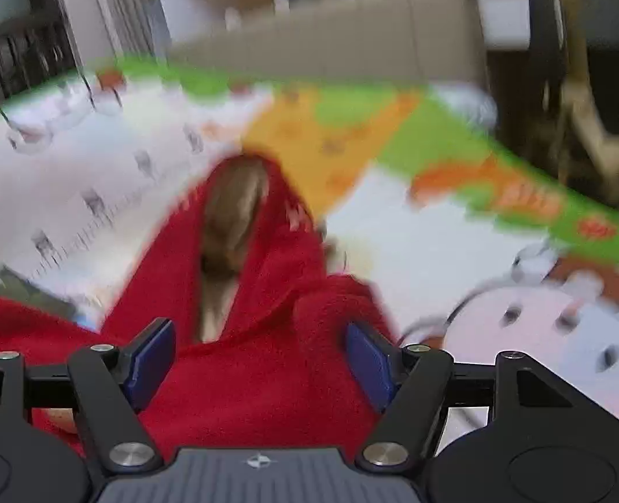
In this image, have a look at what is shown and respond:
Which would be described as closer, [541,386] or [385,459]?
[385,459]

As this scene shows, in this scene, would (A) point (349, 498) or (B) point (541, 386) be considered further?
(B) point (541, 386)

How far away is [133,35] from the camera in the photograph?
1.603m

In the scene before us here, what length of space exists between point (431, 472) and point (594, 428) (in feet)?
0.104

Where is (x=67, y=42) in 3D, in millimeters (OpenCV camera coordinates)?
(-1477, -1298, 2144)

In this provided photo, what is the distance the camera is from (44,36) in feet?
6.725

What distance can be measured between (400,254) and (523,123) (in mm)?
727

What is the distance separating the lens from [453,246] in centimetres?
33.4

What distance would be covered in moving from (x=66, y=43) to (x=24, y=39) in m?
0.285

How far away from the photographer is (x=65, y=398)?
0.082m

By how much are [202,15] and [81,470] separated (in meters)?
1.659

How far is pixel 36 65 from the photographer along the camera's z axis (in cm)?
206.9

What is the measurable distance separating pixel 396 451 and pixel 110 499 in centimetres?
4.1

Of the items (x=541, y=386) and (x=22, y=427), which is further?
(x=541, y=386)

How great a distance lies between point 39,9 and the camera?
6.469ft

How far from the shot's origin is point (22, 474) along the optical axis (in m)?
0.043

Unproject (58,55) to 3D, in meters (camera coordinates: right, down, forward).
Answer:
(-1.532, -1.210, 2.142)

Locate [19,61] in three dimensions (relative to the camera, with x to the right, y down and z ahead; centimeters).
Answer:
(-173.7, -115.0, 199.2)

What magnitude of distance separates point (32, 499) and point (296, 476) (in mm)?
35

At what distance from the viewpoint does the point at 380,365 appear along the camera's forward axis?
0.107 metres

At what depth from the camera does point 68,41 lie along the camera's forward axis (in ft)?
7.017
